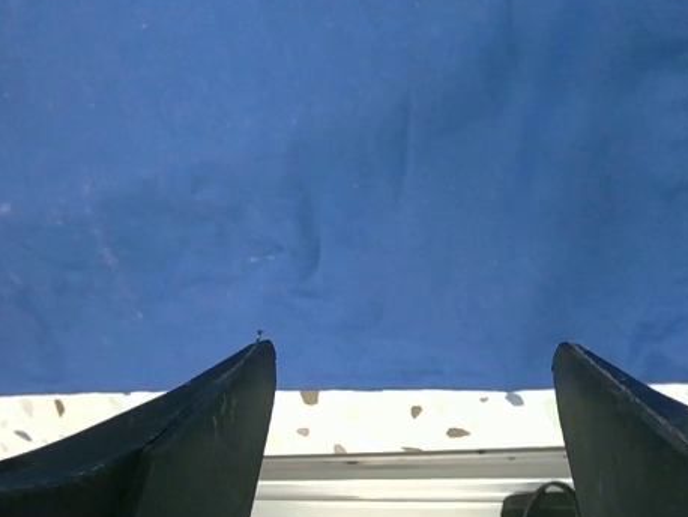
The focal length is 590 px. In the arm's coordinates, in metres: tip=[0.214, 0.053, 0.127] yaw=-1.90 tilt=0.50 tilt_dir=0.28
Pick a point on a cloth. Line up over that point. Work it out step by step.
Cloth: at (404, 145)
Where the gripper would land: (495, 207)
Offset right in the picture: about -0.039 m
Offset up in the picture: about 0.024 m
Picture right, in the arm's axes = (cos(yaw), sin(yaw)) = (cos(-1.90), sin(-1.90)) = (-0.323, -0.946)
Picture up, in the arm's axes = (-sin(yaw), cos(yaw)) = (0.946, -0.323)
Move = offset right * picture right + offset up * picture up = -0.039 * (-0.323, -0.946) + 0.024 * (0.946, -0.323) = (0.035, 0.029) m
Target = tip + move = (0.214, 0.053) + (0.035, 0.029) = (0.249, 0.082) m
Distance to move = sqrt(0.035^2 + 0.029^2) = 0.045 m
Lined up before the move (within 0.02 m)? 0.045 >= 0.02, so no
